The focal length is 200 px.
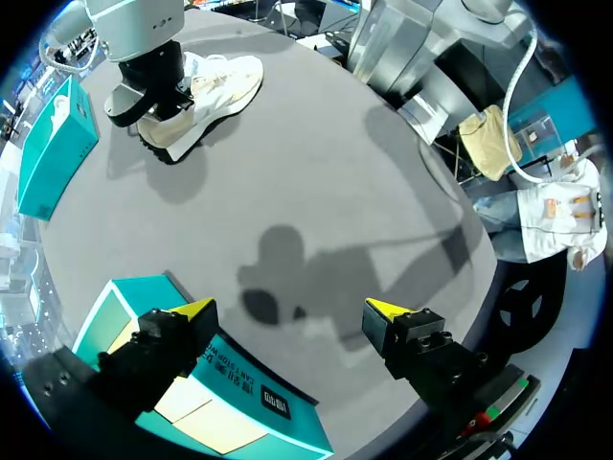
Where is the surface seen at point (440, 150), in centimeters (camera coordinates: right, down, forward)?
(116.0, -65.4, 129.7)

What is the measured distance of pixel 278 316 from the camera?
0.30 m

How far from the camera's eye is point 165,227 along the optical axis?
11.47 inches

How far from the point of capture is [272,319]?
0.30 m

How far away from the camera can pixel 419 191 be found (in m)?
0.38

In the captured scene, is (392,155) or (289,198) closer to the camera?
(289,198)

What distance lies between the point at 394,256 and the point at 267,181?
26.5 centimetres

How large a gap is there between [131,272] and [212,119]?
32.0 cm

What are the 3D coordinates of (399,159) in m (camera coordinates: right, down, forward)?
(0.215, -0.152, 0.383)

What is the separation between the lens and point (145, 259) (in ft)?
0.91

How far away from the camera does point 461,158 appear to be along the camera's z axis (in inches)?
46.67

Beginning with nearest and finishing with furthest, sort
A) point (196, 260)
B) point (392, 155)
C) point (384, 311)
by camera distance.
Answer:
1. point (384, 311)
2. point (196, 260)
3. point (392, 155)

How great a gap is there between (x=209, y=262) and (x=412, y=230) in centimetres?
37.8

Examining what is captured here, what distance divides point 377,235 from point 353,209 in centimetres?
6.5

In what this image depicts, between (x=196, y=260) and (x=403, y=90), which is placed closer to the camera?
(x=196, y=260)

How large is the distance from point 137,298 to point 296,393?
0.31 m

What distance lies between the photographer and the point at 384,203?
0.36 metres

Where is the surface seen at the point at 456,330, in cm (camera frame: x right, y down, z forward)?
(39.8, 25.6, 35.4)

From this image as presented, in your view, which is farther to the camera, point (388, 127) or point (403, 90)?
point (403, 90)

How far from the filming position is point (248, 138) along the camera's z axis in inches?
13.27

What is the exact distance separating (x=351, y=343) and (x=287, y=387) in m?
0.14

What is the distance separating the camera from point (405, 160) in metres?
0.39

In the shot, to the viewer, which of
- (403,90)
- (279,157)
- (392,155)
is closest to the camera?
(279,157)
